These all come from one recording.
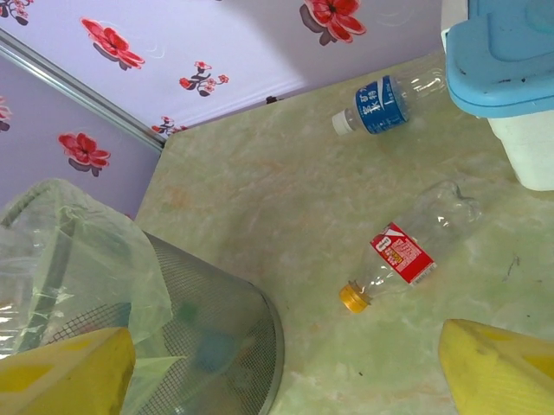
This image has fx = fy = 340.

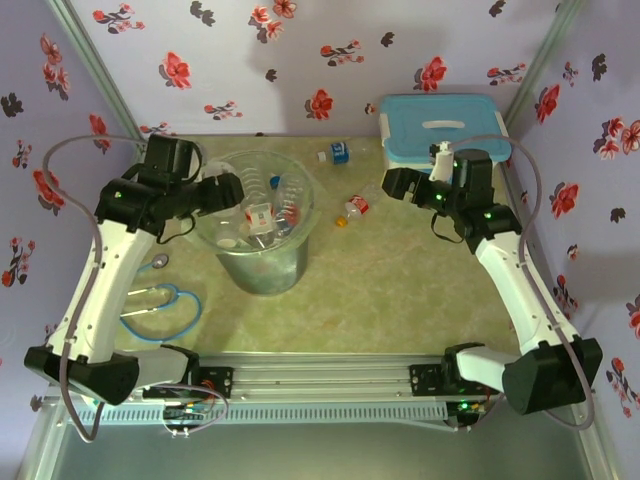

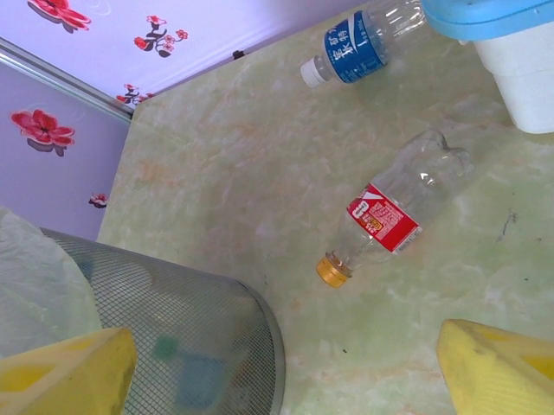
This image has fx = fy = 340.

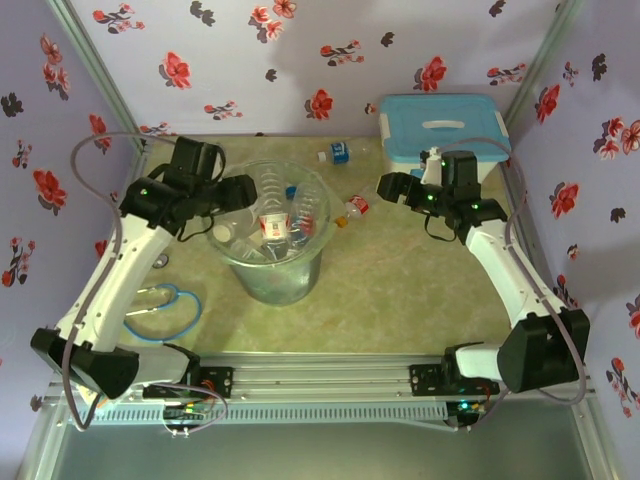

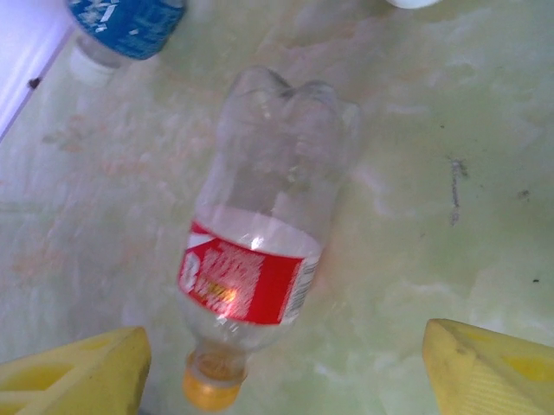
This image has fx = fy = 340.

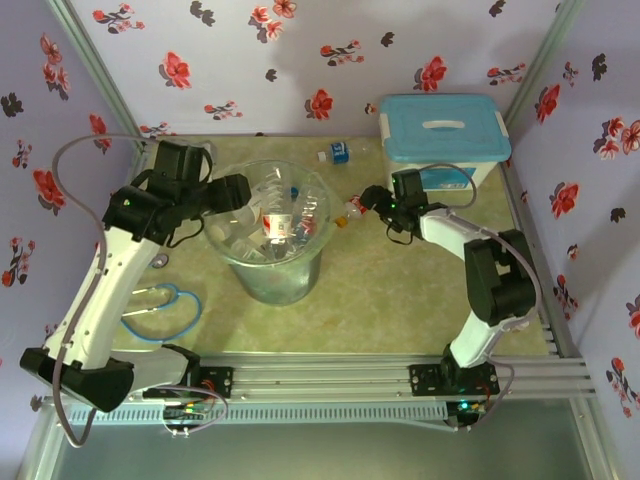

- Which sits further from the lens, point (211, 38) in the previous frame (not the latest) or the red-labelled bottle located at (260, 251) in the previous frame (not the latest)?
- Point (211, 38) in the previous frame (not the latest).
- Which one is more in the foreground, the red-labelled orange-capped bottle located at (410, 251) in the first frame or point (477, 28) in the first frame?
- Point (477, 28) in the first frame.
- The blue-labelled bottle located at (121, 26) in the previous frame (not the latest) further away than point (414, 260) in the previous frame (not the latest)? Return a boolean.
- True
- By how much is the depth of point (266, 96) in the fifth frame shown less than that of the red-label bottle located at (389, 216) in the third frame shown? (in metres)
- 0.142m.
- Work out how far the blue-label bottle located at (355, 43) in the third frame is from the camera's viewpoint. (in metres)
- 0.348m.
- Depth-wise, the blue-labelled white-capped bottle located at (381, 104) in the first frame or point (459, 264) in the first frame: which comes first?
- Point (459, 264) in the first frame.
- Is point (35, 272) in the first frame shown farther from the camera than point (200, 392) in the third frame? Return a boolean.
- False
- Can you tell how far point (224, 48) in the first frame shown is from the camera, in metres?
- 0.576m.
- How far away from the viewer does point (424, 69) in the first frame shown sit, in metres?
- 0.463m.
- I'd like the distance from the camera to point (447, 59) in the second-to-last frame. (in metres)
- 0.140m.
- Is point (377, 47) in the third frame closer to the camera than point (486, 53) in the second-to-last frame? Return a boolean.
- False
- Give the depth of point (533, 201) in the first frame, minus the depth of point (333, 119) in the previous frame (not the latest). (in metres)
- 0.180m.
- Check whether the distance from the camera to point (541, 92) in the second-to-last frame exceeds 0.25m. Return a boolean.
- False
